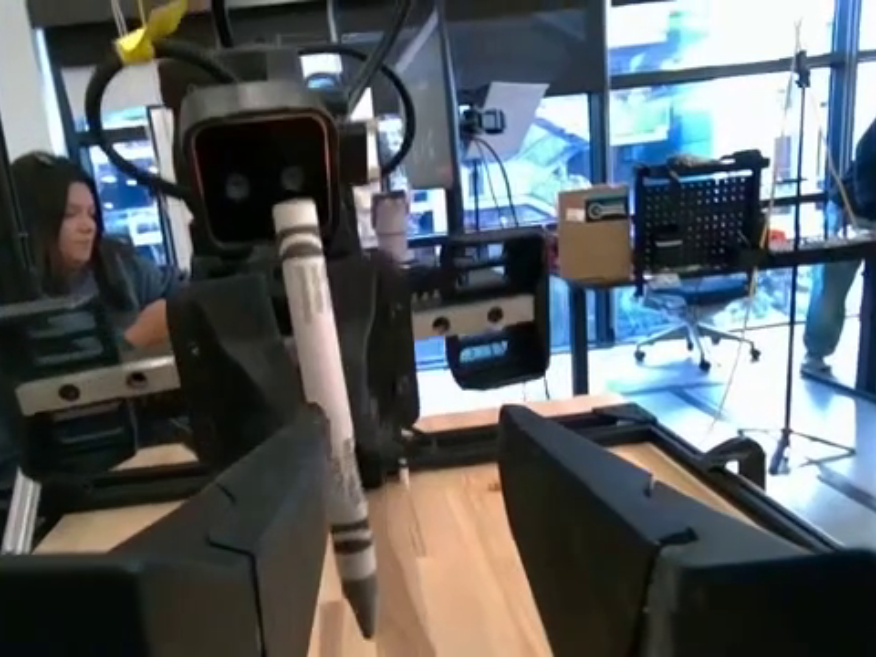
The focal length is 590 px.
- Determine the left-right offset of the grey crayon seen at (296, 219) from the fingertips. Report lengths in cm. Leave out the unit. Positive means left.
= 2.5
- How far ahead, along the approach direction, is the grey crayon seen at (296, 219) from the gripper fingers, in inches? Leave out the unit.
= 0.9
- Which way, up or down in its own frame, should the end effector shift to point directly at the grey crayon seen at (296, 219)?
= up
